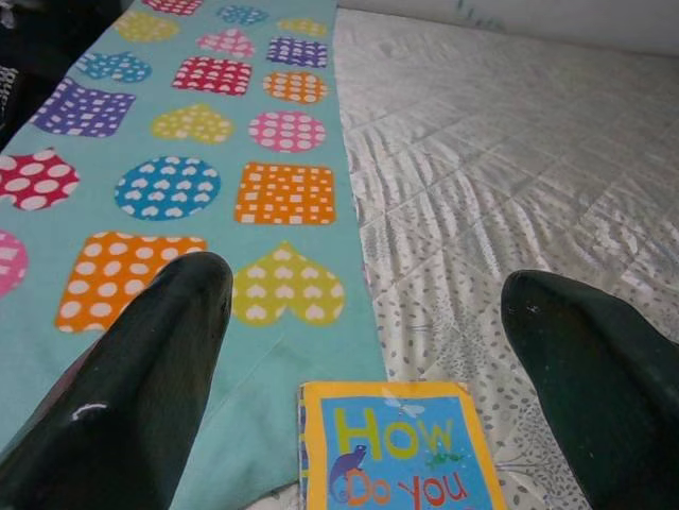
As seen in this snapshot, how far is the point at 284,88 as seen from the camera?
2.608ft

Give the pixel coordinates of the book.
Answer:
(398, 445)

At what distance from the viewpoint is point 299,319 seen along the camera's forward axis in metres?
0.440

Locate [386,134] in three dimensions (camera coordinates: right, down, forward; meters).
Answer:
(0.071, -0.206, 0.738)

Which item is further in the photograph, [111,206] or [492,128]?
[492,128]

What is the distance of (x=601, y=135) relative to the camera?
86.8 centimetres

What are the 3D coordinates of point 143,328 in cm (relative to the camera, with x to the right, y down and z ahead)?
(-3.1, 1.1, 6.7)

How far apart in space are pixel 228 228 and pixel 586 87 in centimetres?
97.8

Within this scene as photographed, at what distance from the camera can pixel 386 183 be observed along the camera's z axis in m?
0.634

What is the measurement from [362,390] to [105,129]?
53.3cm

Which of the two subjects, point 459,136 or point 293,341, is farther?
point 459,136

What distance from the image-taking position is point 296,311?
1.463 feet

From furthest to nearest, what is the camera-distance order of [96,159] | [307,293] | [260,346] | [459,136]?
[459,136] > [96,159] > [307,293] > [260,346]

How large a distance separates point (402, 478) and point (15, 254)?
17.11 inches

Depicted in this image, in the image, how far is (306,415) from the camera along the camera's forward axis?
14.14 inches

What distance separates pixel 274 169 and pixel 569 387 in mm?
580

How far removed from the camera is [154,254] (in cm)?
47.4

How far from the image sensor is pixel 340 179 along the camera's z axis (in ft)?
2.050
